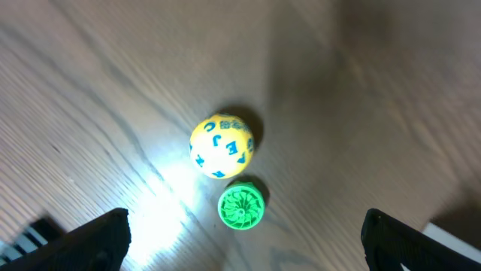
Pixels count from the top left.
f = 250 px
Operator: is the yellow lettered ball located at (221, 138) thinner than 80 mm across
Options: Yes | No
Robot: Yes
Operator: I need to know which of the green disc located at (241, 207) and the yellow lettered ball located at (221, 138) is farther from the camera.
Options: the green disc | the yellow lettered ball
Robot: the green disc
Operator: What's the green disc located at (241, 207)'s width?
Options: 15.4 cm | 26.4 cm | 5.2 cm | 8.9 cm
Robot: 5.2 cm
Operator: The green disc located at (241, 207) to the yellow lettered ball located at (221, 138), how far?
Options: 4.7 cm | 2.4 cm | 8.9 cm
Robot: 8.9 cm
